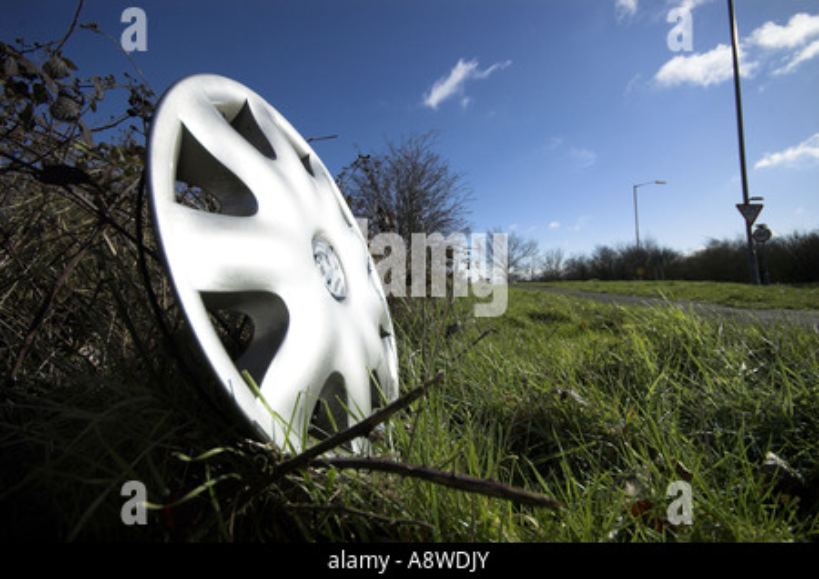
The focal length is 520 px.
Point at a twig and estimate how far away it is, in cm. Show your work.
Location: (443, 479)
Edge pixels: (313, 459), (563, 505)
Size in pixels = √((563 − 313)² + (505 − 459)²) = 254 px
Real size ≈ 23.0 cm
Depth = focal length × real size / size in pixels = 520 × 23.0 / 254 = 47.1 cm
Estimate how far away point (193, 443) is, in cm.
66.7
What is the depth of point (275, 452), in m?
0.613
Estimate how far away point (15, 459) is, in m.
0.642
